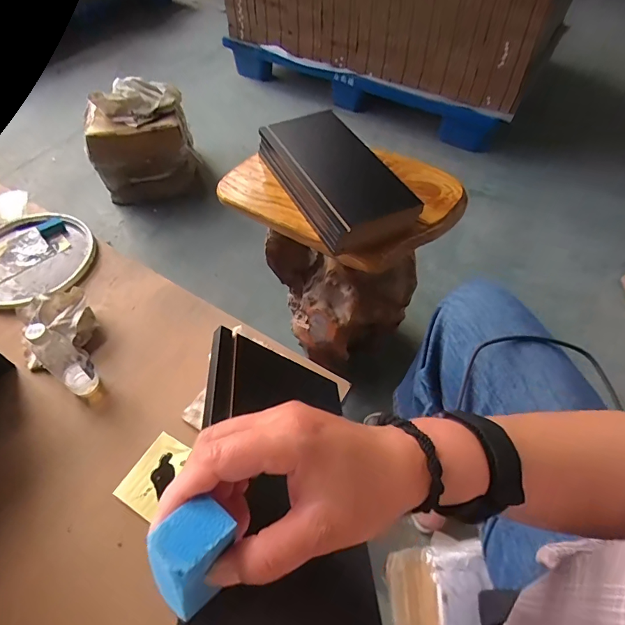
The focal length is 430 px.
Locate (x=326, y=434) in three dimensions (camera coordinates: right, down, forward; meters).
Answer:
(0.007, 0.060, 0.208)

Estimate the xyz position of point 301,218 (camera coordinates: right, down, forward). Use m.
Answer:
(-0.018, -0.156, 0.708)

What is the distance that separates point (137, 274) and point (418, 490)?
93.9 centimetres

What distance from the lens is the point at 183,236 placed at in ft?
4.56

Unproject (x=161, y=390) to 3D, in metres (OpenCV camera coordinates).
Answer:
(-0.297, 0.153, 0.839)

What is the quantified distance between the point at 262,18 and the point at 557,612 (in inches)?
79.50

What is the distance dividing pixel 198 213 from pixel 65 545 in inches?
38.46

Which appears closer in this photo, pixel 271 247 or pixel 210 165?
pixel 271 247

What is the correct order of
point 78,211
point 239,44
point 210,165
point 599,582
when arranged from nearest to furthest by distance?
point 599,582
point 78,211
point 210,165
point 239,44

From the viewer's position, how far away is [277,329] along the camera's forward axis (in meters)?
1.22

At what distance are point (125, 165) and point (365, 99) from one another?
0.99 meters

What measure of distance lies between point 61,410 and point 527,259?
1.33 meters

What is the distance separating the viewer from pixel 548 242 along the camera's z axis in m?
1.41

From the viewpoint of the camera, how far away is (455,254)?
134.5 centimetres

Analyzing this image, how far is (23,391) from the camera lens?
82.2cm

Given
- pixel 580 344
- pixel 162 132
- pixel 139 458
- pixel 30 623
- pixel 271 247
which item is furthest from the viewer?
pixel 162 132

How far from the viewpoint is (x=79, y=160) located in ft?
5.27

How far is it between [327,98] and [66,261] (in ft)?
4.33

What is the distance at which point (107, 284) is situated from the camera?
1010 mm

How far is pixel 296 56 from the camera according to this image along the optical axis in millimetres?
1760

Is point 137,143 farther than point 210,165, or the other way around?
point 210,165

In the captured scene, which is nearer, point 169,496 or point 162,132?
point 169,496

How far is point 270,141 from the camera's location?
2.452ft
